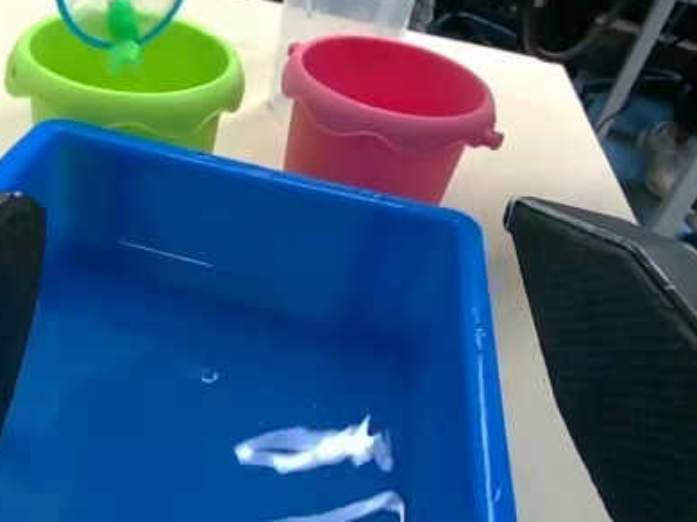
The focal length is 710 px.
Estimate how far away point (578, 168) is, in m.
0.53
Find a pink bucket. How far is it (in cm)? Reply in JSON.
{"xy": [385, 147], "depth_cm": 35.5}
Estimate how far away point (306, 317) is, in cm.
31.5
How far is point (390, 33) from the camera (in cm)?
51.0
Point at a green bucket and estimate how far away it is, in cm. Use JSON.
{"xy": [170, 99], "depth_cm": 32.8}
